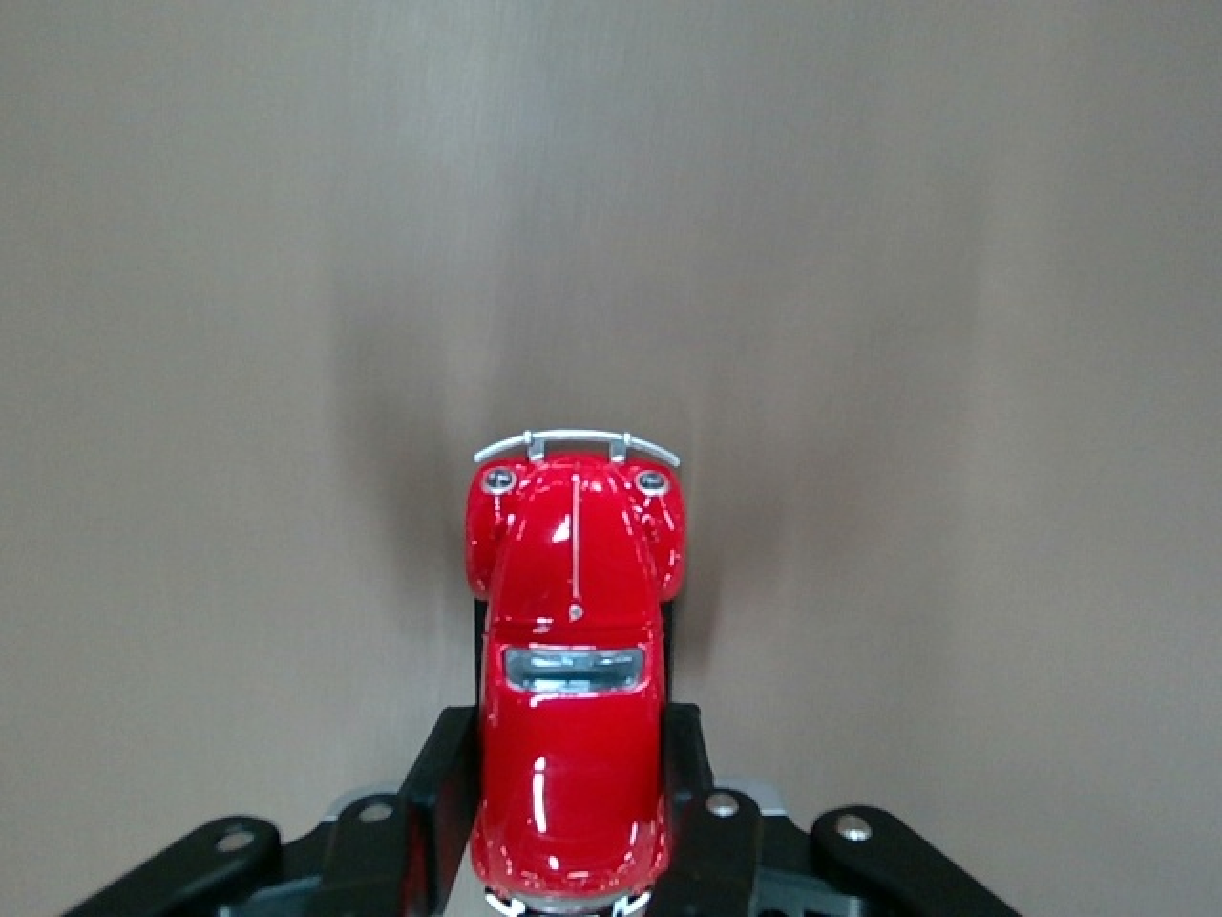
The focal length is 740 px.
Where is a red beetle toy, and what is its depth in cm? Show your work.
Pixel: (571, 681)
Edges: (482, 673), (667, 673)
Apparent span = 667 - 482 = 185 px
Physical span: about 3.4 cm
Distance = focal length * physical span / apparent span = 740 * 3.4 / 185 = 13.6 cm
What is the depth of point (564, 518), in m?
0.134
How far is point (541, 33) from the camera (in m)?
0.149
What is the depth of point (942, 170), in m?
0.157
